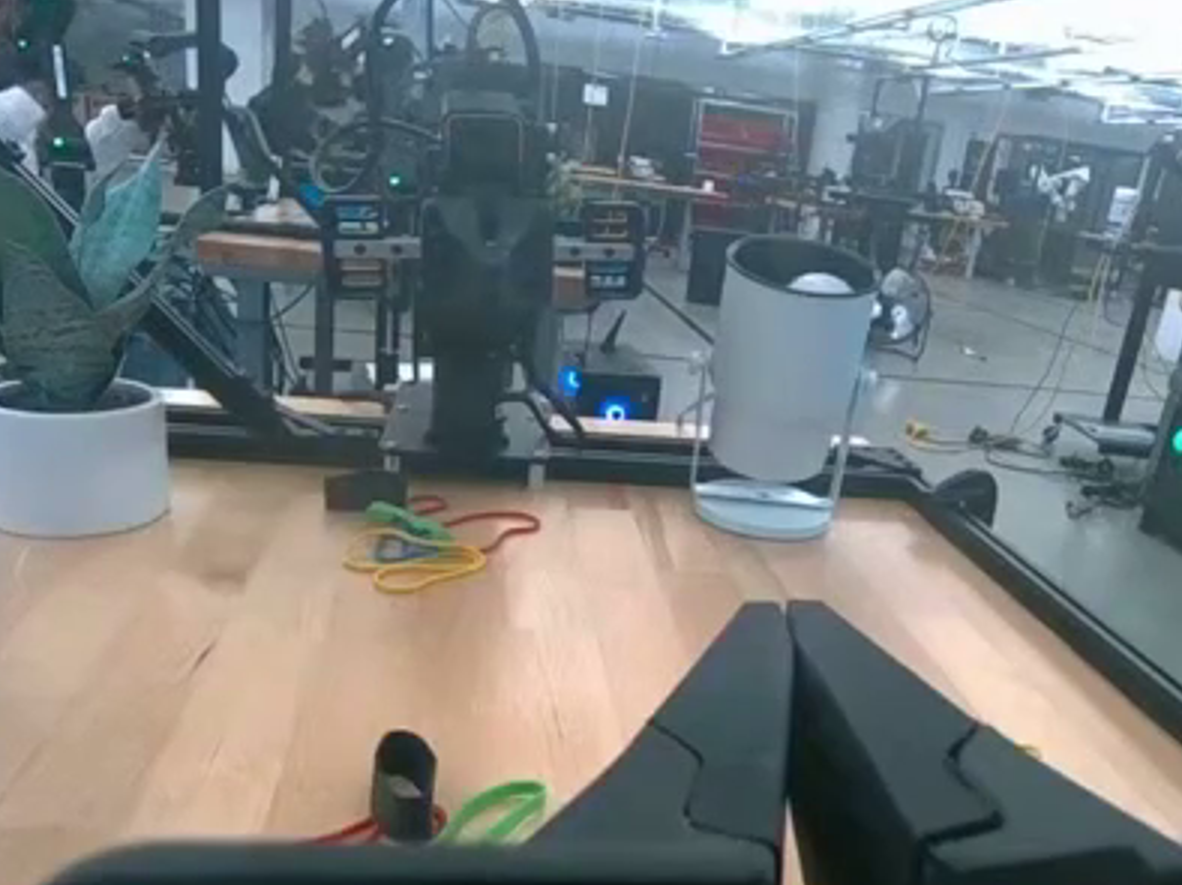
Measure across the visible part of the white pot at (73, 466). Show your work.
Real size ≈ 7.0 cm
Edges: (71, 416), (74, 536)
Apparent size = √((74 - 71)² + (536 - 416)²) = 120 px
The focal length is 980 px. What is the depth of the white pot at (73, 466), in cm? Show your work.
Distance from the camera = focal length · real size / apparent size = 980 · 7.0 / 120 = 57.2 cm
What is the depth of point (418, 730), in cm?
42.3
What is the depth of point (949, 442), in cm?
420.7
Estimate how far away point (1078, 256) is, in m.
4.314
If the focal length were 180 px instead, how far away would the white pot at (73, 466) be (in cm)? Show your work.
Distance from the camera = focal length · real size / apparent size = 180 · 7.0 / 120 = 10.5 cm
